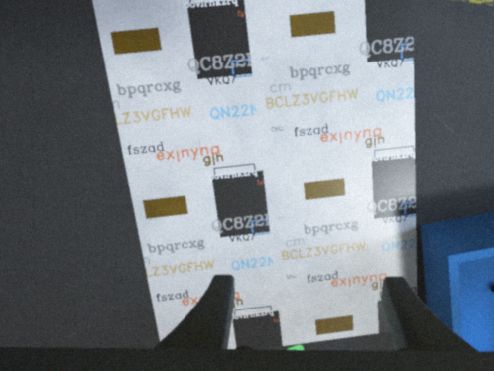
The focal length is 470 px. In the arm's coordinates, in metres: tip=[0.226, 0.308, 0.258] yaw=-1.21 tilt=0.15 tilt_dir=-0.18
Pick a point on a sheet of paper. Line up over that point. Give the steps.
Sheet of paper: at (268, 131)
Where the gripper would land: (274, 152)
Offset right in the picture ≈ -0.005 m
Offset up in the picture ≈ 0.016 m
Picture right, in the arm's axes = (cos(yaw), sin(yaw)) = (cos(-1.21), sin(-1.21)) = (0.353, -0.936)
Picture up, in the arm's axes = (-sin(yaw), cos(yaw)) = (0.936, 0.353)
Move = offset right × picture right + offset up × picture up = -0.005 × (0.353, -0.936) + 0.016 × (0.936, 0.353) = (0.013, 0.010) m
Goal = tip + move = (0.226, 0.308) + (0.013, 0.010) = (0.239, 0.318) m
Length of the move = √(0.013² + 0.010²) = 0.016 m
Lined up before the move (within 0.02 m)? 0.016 < 0.02, so yes
